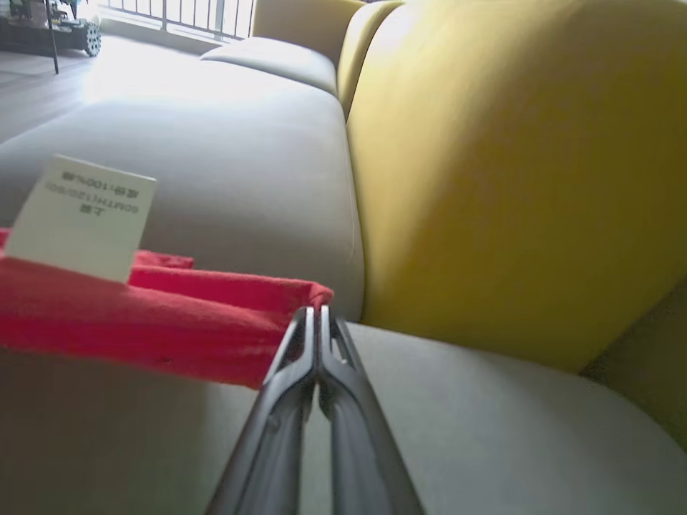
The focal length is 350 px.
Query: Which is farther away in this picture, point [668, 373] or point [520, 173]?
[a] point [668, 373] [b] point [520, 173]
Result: [a]
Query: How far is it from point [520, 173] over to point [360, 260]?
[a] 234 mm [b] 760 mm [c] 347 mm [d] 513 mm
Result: [a]
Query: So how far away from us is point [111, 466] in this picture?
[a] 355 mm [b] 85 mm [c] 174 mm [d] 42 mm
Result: [c]
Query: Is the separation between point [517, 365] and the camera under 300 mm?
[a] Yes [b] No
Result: [b]
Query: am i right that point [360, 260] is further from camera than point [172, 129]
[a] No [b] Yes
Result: [a]
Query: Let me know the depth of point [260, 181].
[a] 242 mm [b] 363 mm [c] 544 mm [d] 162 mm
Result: [c]
